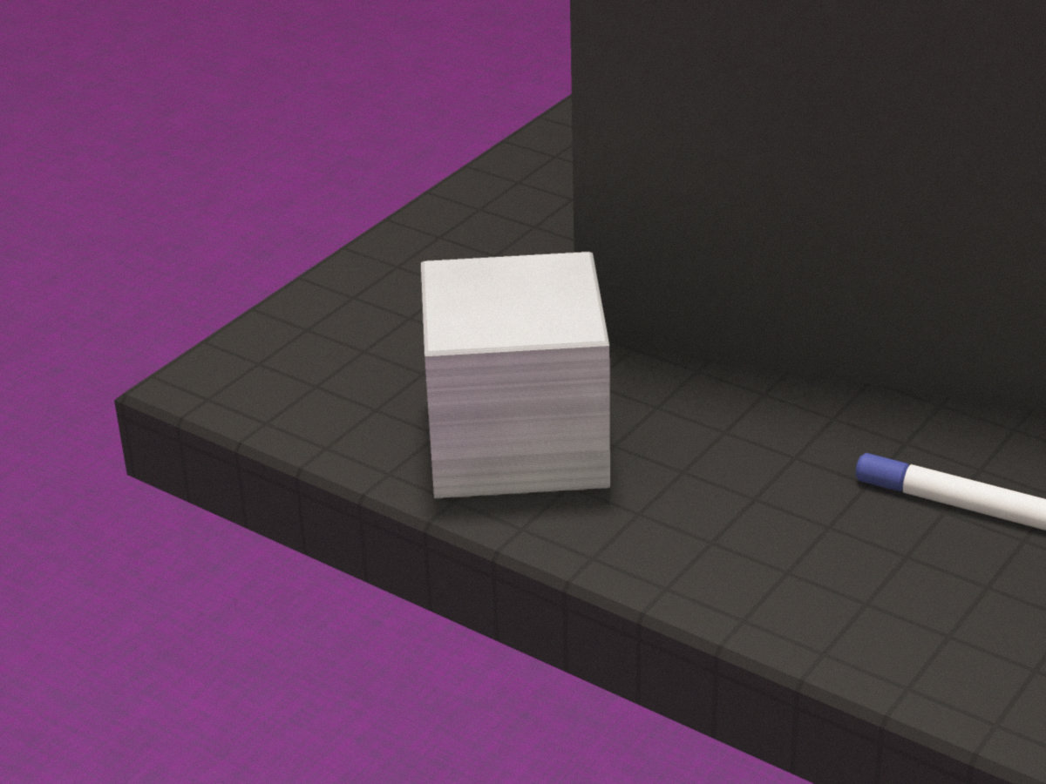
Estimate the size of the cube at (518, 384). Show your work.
True size: about 6.2 cm
Edge pixels: (511, 256), (525, 492)
Size in the image = sqrt((525 - 511)^2 + (492 - 256)^2) = 236 px
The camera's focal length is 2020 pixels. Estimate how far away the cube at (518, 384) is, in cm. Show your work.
Depth = focal length * true size / size in the image = 2020 * 6.2 / 236 = 53.1 cm
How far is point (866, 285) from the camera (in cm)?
54.0
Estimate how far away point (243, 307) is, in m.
1.992
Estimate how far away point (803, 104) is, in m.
0.517
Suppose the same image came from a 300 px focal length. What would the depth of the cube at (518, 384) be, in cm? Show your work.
Depth = focal length * true size / size in the image = 300 * 6.2 / 236 = 7.9 cm
